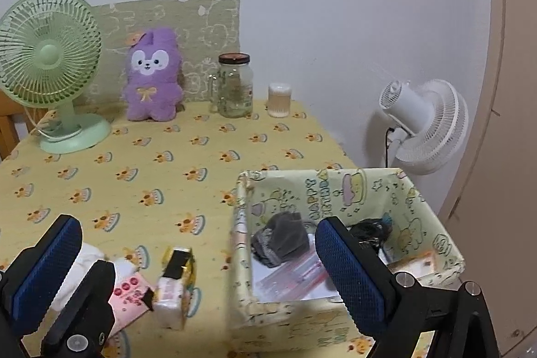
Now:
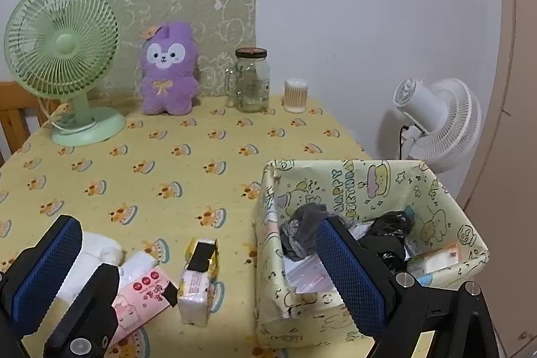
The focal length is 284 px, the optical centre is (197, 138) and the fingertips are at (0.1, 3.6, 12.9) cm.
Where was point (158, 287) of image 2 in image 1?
[138, 292]
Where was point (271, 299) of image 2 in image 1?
[235, 307]
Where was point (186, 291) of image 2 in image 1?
[160, 297]
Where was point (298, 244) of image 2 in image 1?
[272, 252]
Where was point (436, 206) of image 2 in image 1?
[412, 214]
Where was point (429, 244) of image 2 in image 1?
[405, 252]
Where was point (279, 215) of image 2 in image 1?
[253, 224]
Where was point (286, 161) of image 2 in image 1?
[260, 171]
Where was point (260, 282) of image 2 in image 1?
[231, 289]
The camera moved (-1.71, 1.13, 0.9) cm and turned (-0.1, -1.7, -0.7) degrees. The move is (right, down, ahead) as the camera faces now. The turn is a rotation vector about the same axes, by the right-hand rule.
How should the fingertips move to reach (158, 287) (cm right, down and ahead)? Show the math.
In image 1: (138, 292)
Lens distortion: too large to triangulate
Depth by eye ≈ 24.6 cm
Right of the camera ≈ -3.8 cm
Down from the camera ≈ 14.5 cm
Offset = (right, down, depth) − fingertips = (-3.8, 14.5, 24.6) − (0.1, 3.6, 12.9) = (-3.9, 10.9, 11.7) cm
Between the fingers? no
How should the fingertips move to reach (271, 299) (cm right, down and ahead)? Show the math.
In image 1: (235, 307)
Lens distortion: too large to triangulate
Depth by eye ≈ 15.4 cm
Right of the camera ≈ 4.6 cm
Down from the camera ≈ 10.1 cm
Offset = (right, down, depth) − fingertips = (4.6, 10.1, 15.4) − (0.1, 3.6, 12.9) = (4.5, 6.5, 2.5) cm
Between the fingers? no
